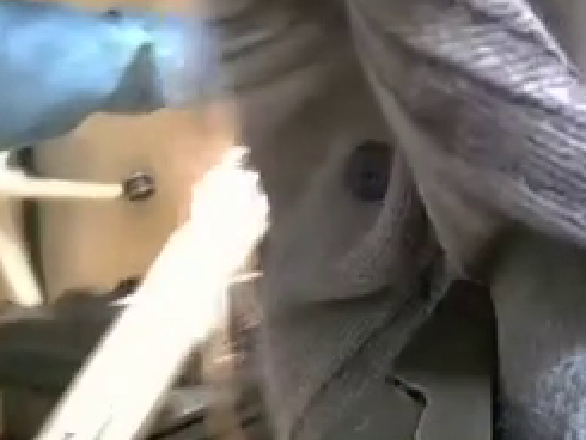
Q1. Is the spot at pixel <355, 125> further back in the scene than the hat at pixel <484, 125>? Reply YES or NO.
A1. YES.

